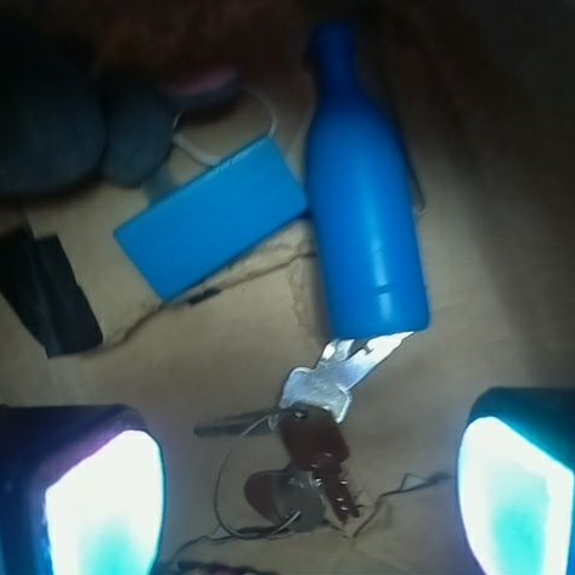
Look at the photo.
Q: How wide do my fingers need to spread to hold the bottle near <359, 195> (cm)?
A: 3.2 centimetres
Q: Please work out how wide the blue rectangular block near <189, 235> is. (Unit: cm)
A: 2.8 centimetres
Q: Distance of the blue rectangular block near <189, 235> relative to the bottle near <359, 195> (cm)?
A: 5.6 centimetres
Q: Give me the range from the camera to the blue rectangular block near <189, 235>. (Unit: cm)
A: 13.2 centimetres
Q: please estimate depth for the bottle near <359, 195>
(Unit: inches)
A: 4.7 inches
